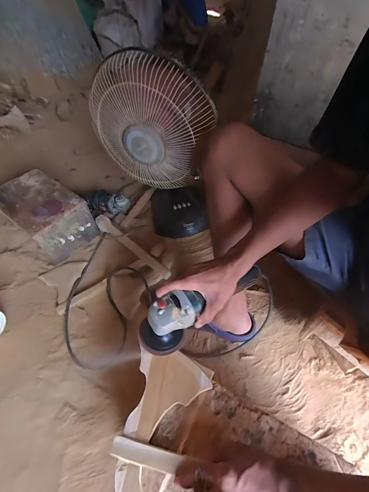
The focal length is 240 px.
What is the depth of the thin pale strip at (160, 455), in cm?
36.0
